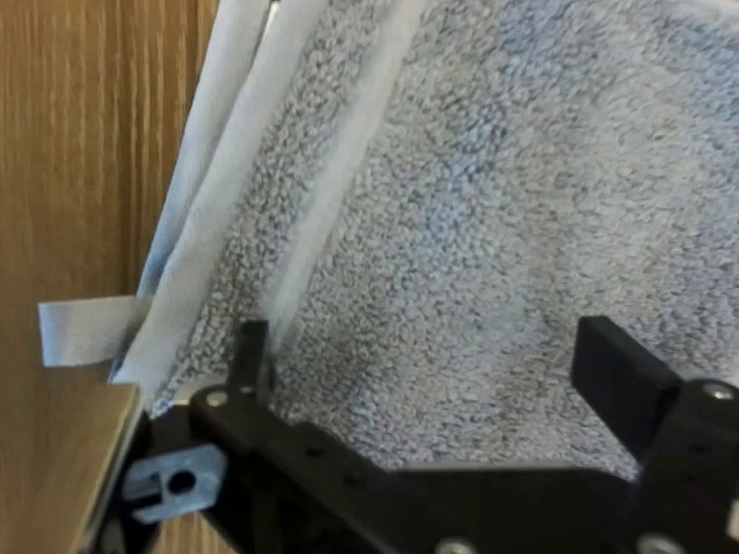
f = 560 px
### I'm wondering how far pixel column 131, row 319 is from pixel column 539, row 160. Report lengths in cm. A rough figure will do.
13 centimeters

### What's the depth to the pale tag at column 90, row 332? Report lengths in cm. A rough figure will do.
16 centimeters

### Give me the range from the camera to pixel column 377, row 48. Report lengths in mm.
160 millimeters

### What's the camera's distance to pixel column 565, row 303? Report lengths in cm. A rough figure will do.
17 centimeters

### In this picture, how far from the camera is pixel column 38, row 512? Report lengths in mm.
80 millimeters

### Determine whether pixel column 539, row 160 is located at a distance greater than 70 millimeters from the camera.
Yes

